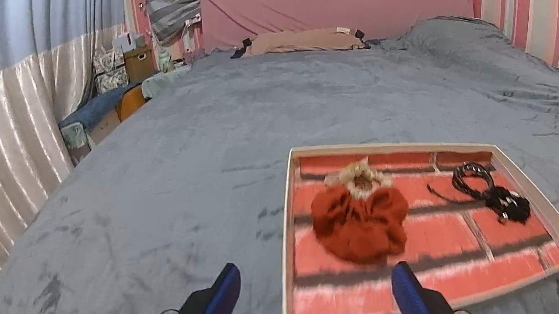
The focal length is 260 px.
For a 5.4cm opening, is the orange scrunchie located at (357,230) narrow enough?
No

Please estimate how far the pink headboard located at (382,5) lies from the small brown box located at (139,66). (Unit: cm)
Around 183.0cm

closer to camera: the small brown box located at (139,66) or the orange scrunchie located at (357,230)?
The orange scrunchie

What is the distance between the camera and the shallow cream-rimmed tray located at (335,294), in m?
Around 0.210m

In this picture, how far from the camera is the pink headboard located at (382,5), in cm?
Around 136.0cm

